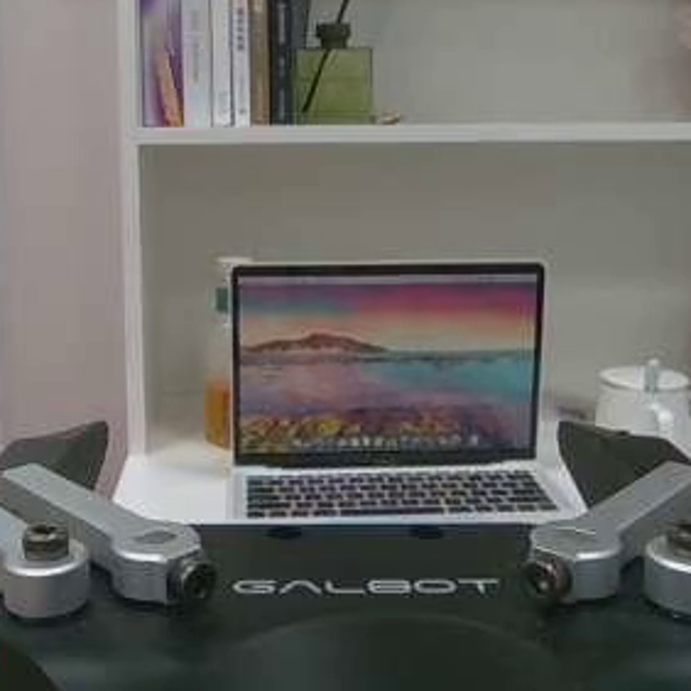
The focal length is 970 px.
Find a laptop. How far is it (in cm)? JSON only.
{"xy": [388, 378], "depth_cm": 92.9}
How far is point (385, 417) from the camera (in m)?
0.94
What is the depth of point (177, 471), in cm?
97.3
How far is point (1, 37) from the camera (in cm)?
120.5
